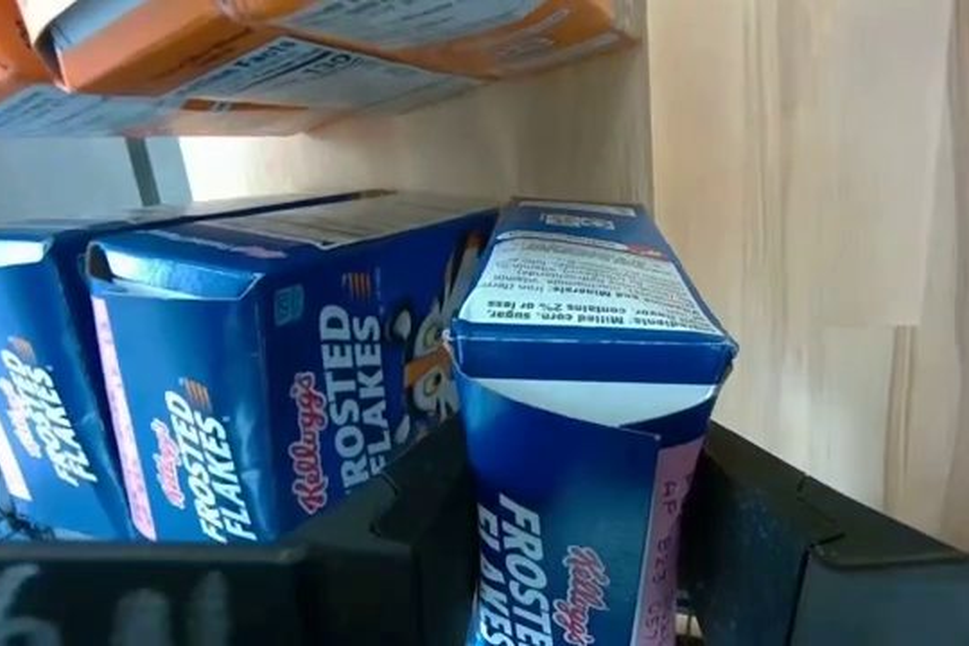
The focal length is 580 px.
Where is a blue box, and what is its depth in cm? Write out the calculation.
Pixel: (576, 447)
Edges: (463, 422), (707, 422)
Size in pixels = 707 − 463 = 244 px
Actual size ≈ 3.2 cm
Distance = focal length × actual size ÷ size in pixels = 580 × 3.2 ÷ 244 = 7.6 cm
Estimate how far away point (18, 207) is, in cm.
181.8
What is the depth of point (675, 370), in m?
0.073
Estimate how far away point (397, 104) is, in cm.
18.4
